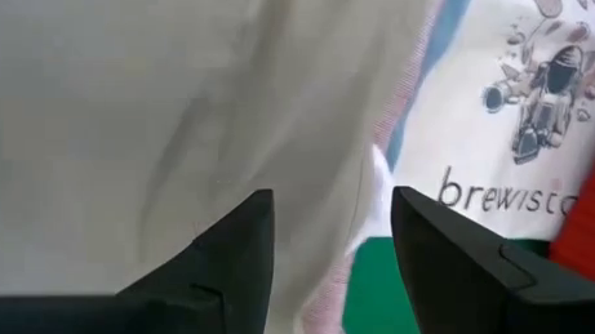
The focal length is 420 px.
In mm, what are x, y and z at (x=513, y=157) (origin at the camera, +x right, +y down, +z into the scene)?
(167, -7, 325)

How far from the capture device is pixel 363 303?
1.029 ft

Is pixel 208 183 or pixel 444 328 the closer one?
pixel 444 328

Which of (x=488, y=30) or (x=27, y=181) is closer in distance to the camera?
(x=27, y=181)

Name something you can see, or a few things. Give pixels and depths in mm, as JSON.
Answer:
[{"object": "tote bag", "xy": [536, 80], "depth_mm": 305}]

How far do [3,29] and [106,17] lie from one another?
0.131ft

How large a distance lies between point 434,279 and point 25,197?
7.32 inches

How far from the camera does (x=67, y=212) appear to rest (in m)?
0.20

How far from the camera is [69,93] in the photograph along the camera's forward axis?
0.597 ft

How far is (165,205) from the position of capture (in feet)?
0.72

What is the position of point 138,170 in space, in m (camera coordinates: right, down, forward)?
(-0.079, 0.002, 0.207)

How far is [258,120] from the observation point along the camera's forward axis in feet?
0.71

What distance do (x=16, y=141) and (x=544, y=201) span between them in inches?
15.15

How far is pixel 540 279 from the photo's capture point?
6.4cm

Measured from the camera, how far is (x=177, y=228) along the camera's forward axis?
227 mm

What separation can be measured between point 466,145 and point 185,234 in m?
0.20

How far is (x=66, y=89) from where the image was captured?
0.593 ft
